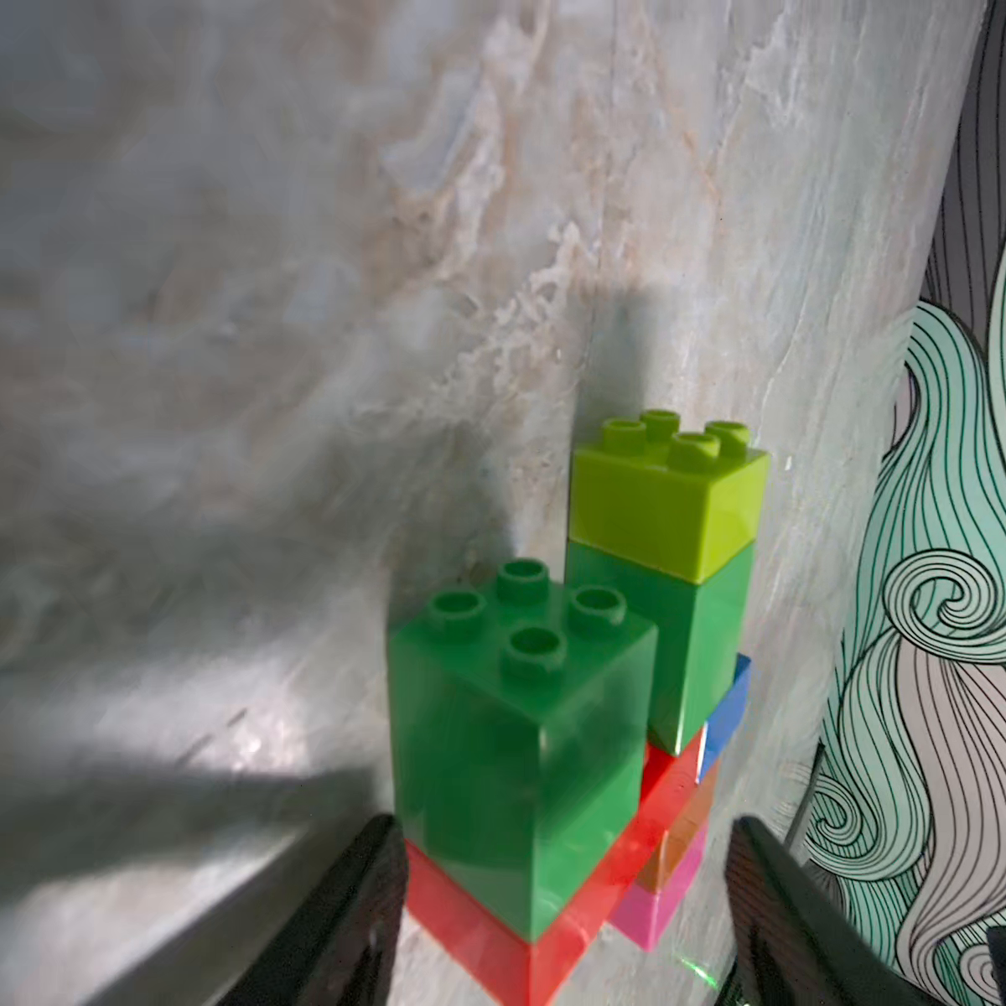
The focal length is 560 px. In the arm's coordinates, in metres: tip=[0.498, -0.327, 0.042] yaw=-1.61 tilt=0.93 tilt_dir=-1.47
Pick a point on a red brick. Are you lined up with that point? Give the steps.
Red brick: at (510, 945)
Where the gripper would land if lowered straight down: (567, 832)
Error right in the image ≈ -0.014 m
Error up in the image ≈ -0.011 m
Image right, in the arm's axes = (cos(yaw), sin(yaw)) = (cos(-1.61), sin(-1.61)) = (-0.039, -0.999)
Image up, in the arm's axes = (-sin(yaw), cos(yaw)) = (0.999, -0.039)
Move = error right × image right + error up × image up = -0.014 × (-0.039, -0.999) + (-0.011) × (0.999, -0.039) = (-0.010, 0.014) m
Target = tip + move = (0.498, -0.327) + (-0.010, 0.014) = (0.488, -0.313) m
Length of the move = √((-0.010)² + 0.014²) = 0.017 m
Lined up (within 0.02 m)? 0.017 < 0.02, so yes
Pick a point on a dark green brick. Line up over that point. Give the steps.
Dark green brick: at (510, 739)
Where the gripper would land if lowered straight down: (567, 832)
Error right in the image ≈ -0.011 m
Error up in the image ≈ 0.026 m
Image right, in the arm's axes = (cos(yaw), sin(yaw)) = (cos(-1.61), sin(-1.61)) = (-0.039, -0.999)
Image up, in the arm's axes = (-sin(yaw), cos(yaw)) = (0.999, -0.039)
Move = error right × image right + error up × image up = -0.011 × (-0.039, -0.999) + 0.026 × (0.999, -0.039) = (0.026, 0.010) m
Target = tip + move = (0.498, -0.327) + (0.026, 0.010) = (0.524, -0.317) m
Length of the move = √(0.026² + 0.010²) = 0.028 m
Already lined up (within 0.02 m)? 0.028 ≥ 0.02, so no
